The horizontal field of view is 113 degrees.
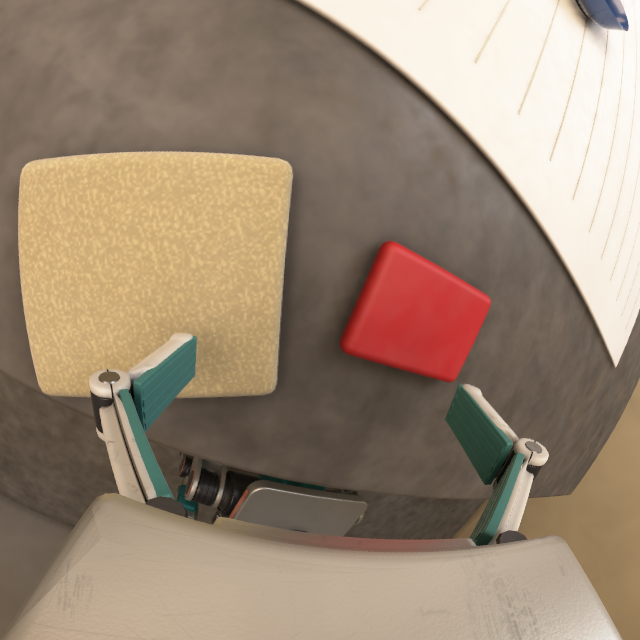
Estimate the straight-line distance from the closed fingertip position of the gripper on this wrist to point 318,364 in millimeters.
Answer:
78

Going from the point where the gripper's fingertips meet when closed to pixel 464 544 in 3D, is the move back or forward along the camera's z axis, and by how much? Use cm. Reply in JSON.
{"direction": "back", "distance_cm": 11.8}

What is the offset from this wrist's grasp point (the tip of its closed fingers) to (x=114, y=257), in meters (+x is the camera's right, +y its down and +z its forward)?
(-0.123, -0.069, -0.011)

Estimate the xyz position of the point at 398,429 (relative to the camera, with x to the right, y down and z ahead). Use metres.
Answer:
(0.077, 0.108, 0.300)

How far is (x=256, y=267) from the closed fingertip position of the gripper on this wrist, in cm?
8.0

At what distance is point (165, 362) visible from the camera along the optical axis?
0.420 feet

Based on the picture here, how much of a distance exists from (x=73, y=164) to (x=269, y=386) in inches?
7.56

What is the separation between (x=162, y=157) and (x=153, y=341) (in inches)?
4.32

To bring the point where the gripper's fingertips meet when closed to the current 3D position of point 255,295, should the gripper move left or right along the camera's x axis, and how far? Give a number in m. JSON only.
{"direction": "left", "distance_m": 0.043}

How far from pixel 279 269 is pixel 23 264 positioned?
0.549 ft

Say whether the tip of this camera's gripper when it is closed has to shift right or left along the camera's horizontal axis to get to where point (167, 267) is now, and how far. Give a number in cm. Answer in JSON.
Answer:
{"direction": "left", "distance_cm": 9.2}

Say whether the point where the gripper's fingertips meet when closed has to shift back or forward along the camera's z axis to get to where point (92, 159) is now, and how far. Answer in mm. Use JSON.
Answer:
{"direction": "back", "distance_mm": 32}

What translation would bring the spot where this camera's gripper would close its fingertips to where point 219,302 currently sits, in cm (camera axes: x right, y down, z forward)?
(-6.5, -4.4, 1.9)

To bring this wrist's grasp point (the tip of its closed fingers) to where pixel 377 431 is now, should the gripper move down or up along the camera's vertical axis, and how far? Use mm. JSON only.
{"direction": "down", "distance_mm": 72}

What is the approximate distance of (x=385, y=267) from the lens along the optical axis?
0.22 metres

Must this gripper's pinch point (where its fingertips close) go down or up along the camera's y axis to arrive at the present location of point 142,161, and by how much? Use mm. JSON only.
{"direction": "up", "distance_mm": 122}

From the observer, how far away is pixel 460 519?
2018mm

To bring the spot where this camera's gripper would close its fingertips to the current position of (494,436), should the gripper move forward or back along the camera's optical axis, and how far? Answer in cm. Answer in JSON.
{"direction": "back", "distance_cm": 4.7}

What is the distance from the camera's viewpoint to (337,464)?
28.9 centimetres

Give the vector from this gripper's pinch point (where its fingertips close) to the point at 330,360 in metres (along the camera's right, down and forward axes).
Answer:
(0.004, -0.002, 0.080)
